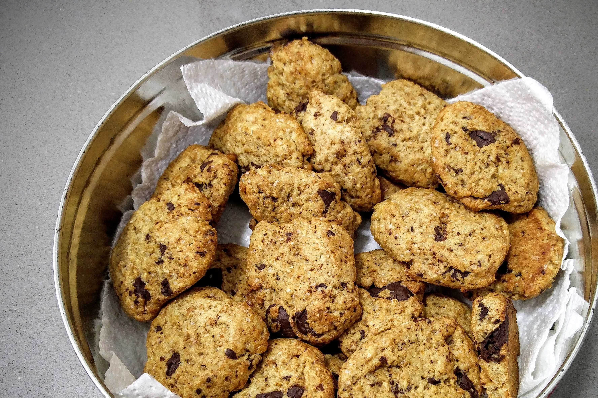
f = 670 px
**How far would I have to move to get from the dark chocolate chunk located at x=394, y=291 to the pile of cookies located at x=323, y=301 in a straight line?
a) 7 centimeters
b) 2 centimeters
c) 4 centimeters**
c

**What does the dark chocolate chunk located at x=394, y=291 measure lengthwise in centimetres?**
2 centimeters.

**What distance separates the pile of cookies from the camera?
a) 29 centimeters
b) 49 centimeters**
a

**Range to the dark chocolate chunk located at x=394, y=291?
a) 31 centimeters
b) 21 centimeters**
a

